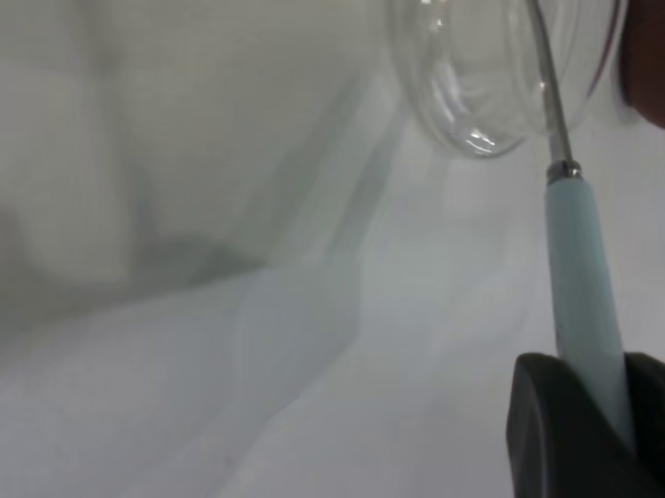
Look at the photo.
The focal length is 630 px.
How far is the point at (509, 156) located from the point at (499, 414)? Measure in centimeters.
The distance separating the point at (509, 156) and the point at (499, 414) is roughly 11.2 centimetres.

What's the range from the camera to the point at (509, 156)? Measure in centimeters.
The camera sees the point at (509, 156) at a depth of 20.6 centimetres.

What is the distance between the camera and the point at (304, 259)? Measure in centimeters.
From the viewpoint of this photo, the point at (304, 259) is 14.2 centimetres away.

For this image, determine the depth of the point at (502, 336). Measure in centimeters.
From the lens, the point at (502, 336) is about 24.1 centimetres away.

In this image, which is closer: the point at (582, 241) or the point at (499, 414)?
Between the point at (499, 414) and the point at (582, 241), the nearer to the camera turns out to be the point at (582, 241).

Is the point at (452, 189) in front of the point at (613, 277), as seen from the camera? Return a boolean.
True

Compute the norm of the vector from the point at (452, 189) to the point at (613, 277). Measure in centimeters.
The distance from the point at (452, 189) to the point at (613, 277) is 18.9 centimetres.

